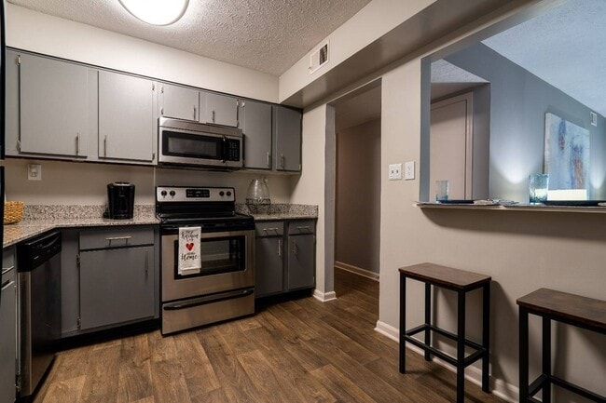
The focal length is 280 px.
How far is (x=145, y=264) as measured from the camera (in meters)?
2.22

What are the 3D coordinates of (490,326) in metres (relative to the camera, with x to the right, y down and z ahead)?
(1.10, 0.73, 1.66)

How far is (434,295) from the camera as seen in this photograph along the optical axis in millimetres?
1954

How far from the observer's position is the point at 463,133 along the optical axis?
9.57ft

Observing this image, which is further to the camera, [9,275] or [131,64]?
[131,64]

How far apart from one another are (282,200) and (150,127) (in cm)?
167

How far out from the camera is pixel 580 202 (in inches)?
50.7

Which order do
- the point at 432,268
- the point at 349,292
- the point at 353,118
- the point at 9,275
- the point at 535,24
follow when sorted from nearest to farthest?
the point at 9,275 → the point at 432,268 → the point at 535,24 → the point at 349,292 → the point at 353,118

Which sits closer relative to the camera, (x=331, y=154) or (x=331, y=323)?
(x=331, y=323)

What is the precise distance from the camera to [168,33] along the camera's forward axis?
2406 millimetres

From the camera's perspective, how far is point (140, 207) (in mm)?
2678

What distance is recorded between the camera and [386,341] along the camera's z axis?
2182mm

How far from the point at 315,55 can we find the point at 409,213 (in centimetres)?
162

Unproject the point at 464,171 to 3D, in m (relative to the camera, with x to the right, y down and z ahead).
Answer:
(1.68, -0.31, 2.93)

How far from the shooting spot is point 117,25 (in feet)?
7.56

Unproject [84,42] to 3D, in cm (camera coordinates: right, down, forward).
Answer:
(-177, -129, 228)

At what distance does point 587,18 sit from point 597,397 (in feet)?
8.34

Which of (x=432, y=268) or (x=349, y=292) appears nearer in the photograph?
(x=432, y=268)

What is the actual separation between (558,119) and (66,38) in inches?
201

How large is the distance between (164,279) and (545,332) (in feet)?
7.99

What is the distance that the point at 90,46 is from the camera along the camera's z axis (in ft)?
7.57

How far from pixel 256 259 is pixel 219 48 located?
2.06 metres

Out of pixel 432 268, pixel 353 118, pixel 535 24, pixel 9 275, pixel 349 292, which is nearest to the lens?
pixel 9 275
